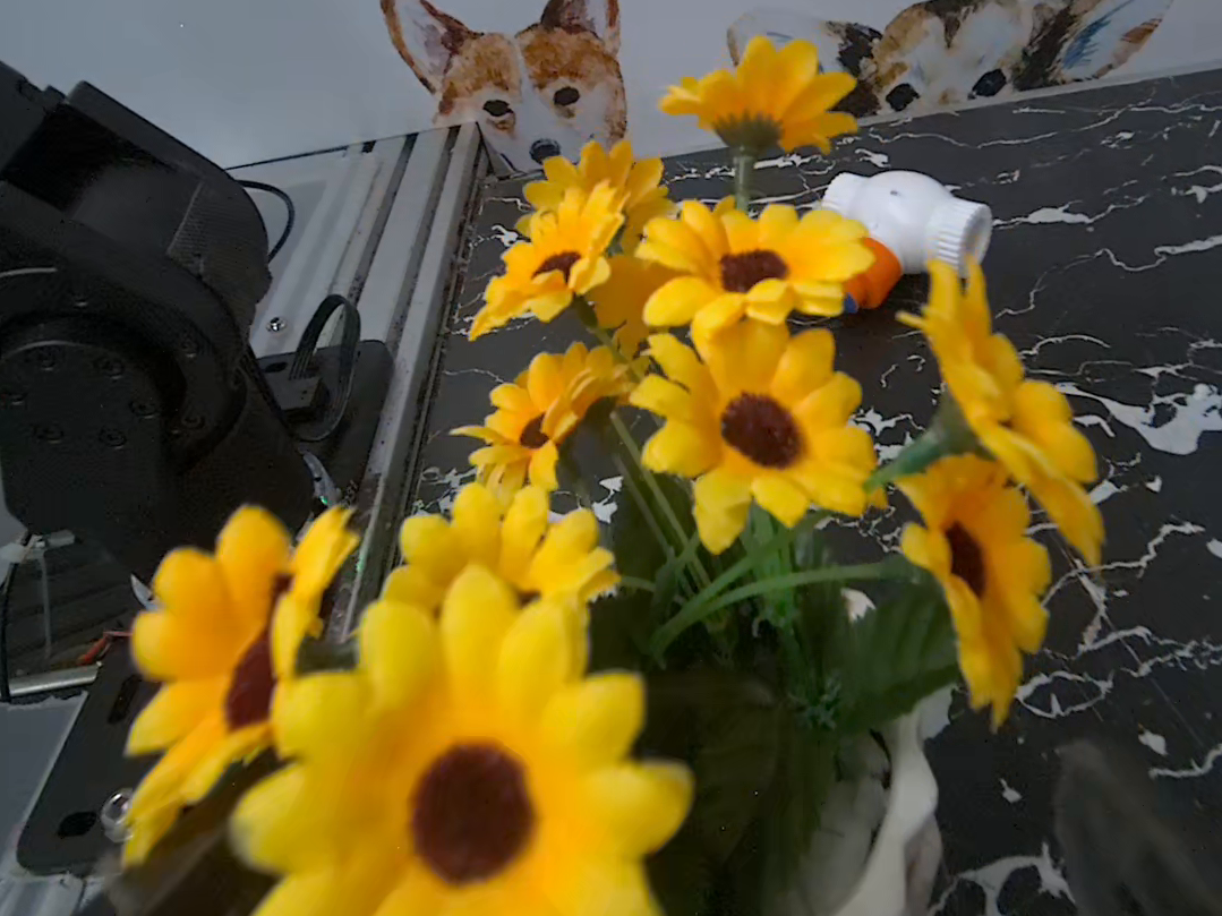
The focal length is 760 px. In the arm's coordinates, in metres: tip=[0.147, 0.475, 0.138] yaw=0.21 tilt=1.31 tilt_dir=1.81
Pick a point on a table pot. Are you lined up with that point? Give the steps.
Table pot: at (835, 880)
Going straight down, the gripper lands at: (726, 908)
Gap right in the image ~ 0.019 m
Gap up in the image ~ 0.003 m
Image right, in the arm's axes = (cos(yaw), sin(yaw)) = (cos(0.21), sin(0.21)) = (0.978, 0.208)
Image up, in the arm's axes = (-sin(yaw), cos(yaw)) = (-0.208, 0.978)
Move = gap right * image right + gap up * image up = 0.019 * (0.978, 0.208) + 0.003 * (-0.208, 0.978) = (0.018, 0.007) m
Target = tip + move = (0.147, 0.475) + (0.018, 0.007) = (0.165, 0.482) m
Length of the move = sqrt(0.018**2 + 0.007**2) = 0.019 m
Lined up (within 0.02 m)? 0.019 < 0.02, so yes
